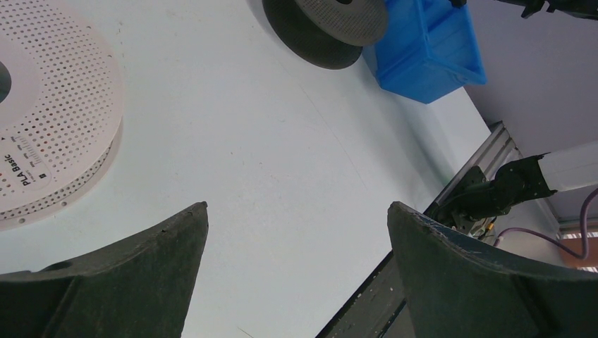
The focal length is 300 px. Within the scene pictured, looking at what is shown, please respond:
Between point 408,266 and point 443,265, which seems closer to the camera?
point 443,265

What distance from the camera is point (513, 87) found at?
695 mm

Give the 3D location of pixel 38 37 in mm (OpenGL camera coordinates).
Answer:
(-209, 105, -239)

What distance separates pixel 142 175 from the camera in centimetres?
31.0

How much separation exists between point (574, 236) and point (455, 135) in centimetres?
43.3

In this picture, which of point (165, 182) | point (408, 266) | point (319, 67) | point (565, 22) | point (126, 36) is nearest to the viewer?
point (408, 266)

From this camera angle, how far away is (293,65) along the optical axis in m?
0.458

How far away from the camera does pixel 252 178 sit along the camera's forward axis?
0.371 m

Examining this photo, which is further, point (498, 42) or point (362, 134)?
point (498, 42)

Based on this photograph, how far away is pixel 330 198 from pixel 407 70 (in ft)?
0.825

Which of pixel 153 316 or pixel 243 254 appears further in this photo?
pixel 243 254

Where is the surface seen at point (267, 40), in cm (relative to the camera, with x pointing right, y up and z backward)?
(-5.0, 19.0, -44.6)

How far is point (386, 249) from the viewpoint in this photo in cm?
44.8

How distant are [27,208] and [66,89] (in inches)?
4.25

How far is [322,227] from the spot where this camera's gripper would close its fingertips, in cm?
26.1

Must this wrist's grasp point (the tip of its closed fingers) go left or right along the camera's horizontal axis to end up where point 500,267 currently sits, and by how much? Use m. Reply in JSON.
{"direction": "right", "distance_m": 0.046}

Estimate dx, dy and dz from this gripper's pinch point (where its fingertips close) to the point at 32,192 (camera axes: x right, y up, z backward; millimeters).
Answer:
(-186, 3, -61)

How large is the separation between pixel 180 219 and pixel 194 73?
30.5 centimetres

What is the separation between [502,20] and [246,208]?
0.687m

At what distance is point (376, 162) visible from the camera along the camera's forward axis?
488 mm

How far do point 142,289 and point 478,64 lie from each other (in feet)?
1.978

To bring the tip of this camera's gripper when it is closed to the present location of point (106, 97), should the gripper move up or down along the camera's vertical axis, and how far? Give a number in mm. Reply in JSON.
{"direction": "up", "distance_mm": 79}

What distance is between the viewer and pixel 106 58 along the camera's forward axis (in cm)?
26.0

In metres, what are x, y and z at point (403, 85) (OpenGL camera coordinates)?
(0.181, 0.149, -0.537)

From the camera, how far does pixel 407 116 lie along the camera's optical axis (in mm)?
564

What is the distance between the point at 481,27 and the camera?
0.682 metres

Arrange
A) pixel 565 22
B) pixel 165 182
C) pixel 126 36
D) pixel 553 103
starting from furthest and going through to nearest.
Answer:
pixel 553 103 → pixel 565 22 → pixel 126 36 → pixel 165 182
